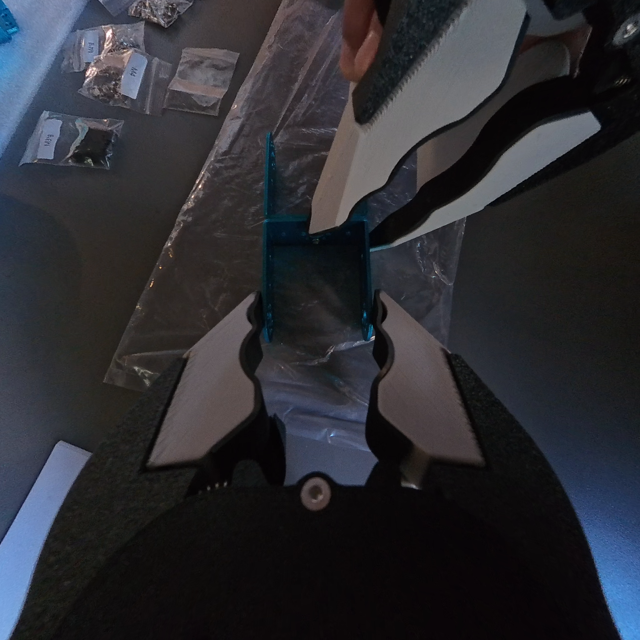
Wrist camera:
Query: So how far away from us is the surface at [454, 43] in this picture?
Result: Estimated at 6.5 cm.
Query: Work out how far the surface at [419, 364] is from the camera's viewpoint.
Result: The camera is 8.7 cm from the surface at [419, 364].
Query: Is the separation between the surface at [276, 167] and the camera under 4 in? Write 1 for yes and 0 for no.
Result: 0
